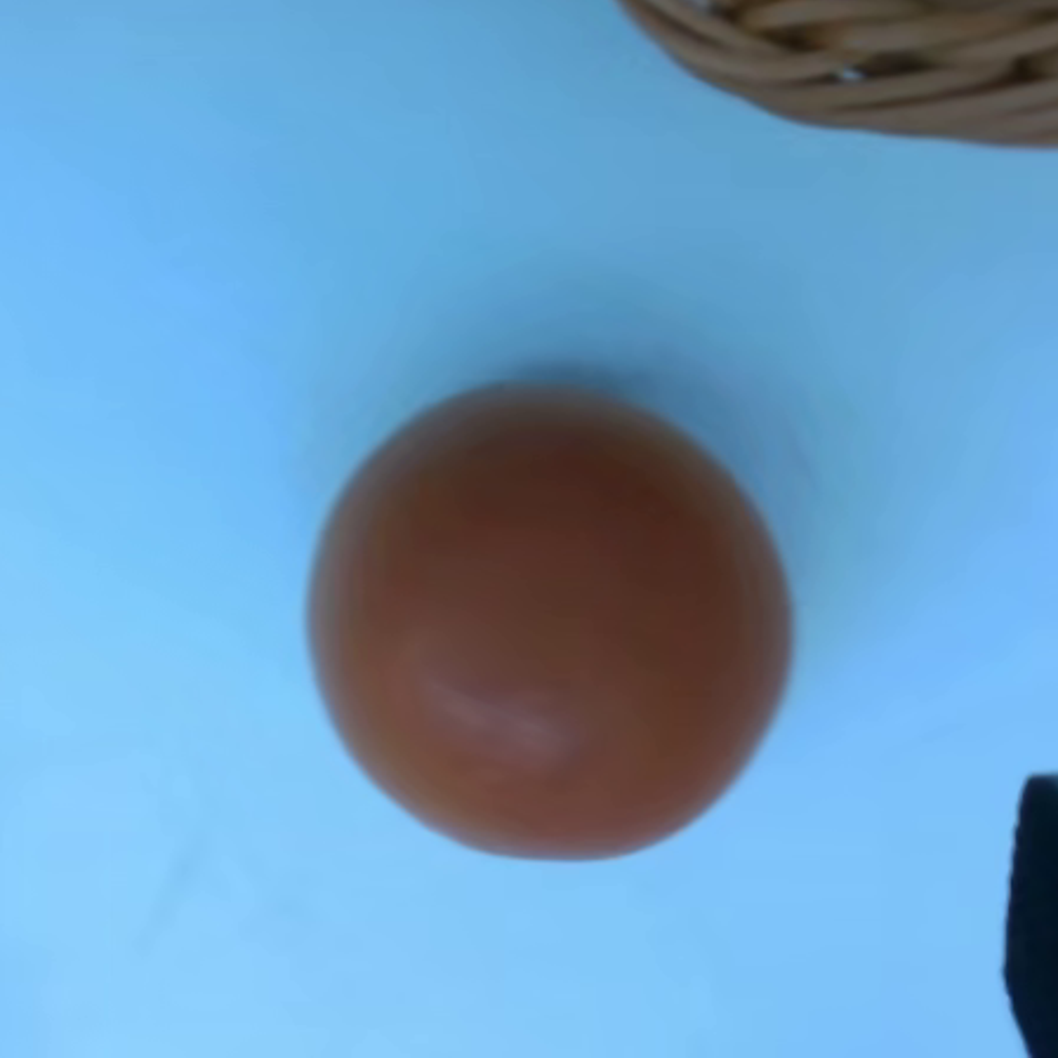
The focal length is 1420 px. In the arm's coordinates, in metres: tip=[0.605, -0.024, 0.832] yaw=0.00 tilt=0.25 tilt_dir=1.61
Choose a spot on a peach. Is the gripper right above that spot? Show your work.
Peach: pixel (550, 616)
Where the gripper would land: (466, 682)
Error right in the picture ≈ 0.010 m
Error up in the picture ≈ 0.008 m
Picture right, in the arm's axes = (cos(yaw), sin(yaw)) = (cos(0.00), sin(0.00)) = (1.000, 0.000)
Picture up, in the arm's axes = (-sin(yaw), cos(yaw)) = (0.000, 1.000)
Move = error right · picture right + error up · picture up = 0.010 · (1.000, 0.000) + 0.008 · (0.000, 1.000) = (0.010, 0.008) m
New position = tip + move = (0.605, -0.024) + (0.010, 0.008) = (0.615, -0.016) m
Length of the move = √(0.010² + 0.008²) = 0.013 m
Lined up (within 0.02 m)? 0.013 < 0.02, so yes
